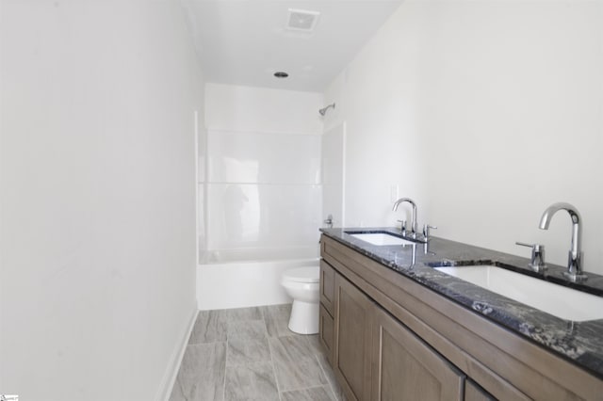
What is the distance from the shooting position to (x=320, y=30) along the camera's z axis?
2.17 metres

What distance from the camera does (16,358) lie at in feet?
1.77

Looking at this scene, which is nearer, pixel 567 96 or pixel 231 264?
pixel 567 96

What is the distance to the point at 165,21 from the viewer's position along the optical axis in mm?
1562

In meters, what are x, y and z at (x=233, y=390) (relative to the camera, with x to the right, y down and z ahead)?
(-0.40, 1.11, 1.64)

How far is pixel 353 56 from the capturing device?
2.59 meters

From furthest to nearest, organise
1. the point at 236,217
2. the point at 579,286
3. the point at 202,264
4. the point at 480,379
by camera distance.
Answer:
the point at 236,217, the point at 202,264, the point at 579,286, the point at 480,379

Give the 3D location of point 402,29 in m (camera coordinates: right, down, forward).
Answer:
(0.67, -1.13, 1.86)

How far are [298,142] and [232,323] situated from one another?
225 cm

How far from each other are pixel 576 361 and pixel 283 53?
2701 millimetres

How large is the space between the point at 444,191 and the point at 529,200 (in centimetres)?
44

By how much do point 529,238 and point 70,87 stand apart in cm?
157

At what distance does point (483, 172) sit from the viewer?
1272 millimetres

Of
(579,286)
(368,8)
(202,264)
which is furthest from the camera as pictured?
(202,264)

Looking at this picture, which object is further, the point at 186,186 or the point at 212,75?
the point at 212,75

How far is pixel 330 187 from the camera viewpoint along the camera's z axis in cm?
333

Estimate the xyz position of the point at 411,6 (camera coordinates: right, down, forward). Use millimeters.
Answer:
(689, -1221, 1763)

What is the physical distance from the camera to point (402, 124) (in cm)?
186

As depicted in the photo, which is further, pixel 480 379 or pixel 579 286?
pixel 579 286

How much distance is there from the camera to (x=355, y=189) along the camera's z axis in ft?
8.54

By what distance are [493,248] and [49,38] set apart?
1.64 meters

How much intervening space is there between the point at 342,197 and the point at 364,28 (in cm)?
148

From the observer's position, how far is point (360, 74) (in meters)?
2.48
